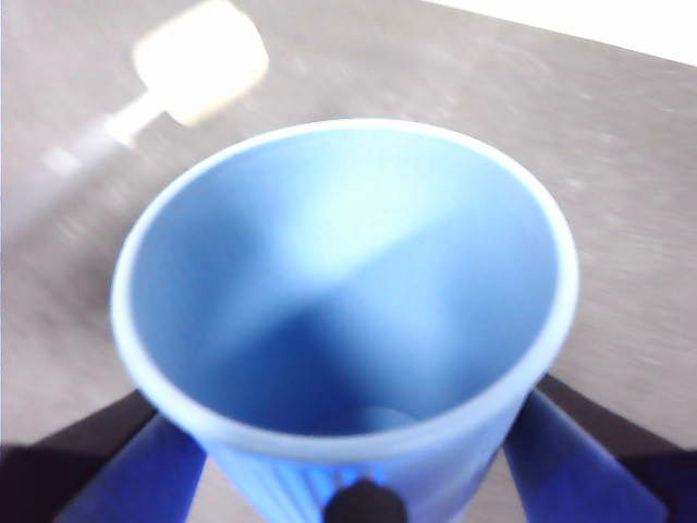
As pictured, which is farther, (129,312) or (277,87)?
(277,87)

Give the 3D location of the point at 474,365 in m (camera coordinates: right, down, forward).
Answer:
(0.028, 0.026, 0.119)

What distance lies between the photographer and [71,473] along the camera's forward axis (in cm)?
6.5

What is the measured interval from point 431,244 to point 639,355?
31.6cm

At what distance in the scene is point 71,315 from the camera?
0.373 m

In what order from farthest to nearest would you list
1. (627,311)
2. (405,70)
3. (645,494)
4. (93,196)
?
1. (405,70)
2. (93,196)
3. (627,311)
4. (645,494)

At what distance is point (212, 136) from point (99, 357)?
9.69 inches

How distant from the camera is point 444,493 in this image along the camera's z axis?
80mm

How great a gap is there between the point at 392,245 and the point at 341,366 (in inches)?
1.82

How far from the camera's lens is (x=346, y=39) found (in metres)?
0.610

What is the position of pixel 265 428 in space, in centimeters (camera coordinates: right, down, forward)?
(-2.5, 4.5, 13.1)

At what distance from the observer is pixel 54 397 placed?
0.336 m

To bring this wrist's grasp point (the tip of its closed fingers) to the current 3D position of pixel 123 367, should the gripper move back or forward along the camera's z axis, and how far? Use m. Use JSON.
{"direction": "forward", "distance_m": 0.218}

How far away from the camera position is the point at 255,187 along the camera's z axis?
0.109m

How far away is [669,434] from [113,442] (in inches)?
14.11

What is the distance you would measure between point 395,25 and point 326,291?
590 mm

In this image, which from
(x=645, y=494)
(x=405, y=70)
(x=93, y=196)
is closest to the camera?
(x=645, y=494)

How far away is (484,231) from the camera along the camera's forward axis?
0.103m

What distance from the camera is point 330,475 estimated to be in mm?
61

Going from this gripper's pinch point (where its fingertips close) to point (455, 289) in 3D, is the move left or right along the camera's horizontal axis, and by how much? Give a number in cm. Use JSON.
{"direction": "right", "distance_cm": 2.4}

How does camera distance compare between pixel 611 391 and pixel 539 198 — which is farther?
pixel 611 391

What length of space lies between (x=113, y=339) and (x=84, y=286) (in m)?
0.058

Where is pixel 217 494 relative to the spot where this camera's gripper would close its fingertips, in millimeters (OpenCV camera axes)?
(-86, 118, 169)

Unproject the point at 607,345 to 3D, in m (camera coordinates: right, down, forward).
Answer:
(0.185, 0.064, 0.365)

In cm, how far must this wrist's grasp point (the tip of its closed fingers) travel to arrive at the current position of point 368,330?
1.0

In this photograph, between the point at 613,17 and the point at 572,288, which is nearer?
the point at 572,288

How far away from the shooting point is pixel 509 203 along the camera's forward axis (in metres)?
0.093
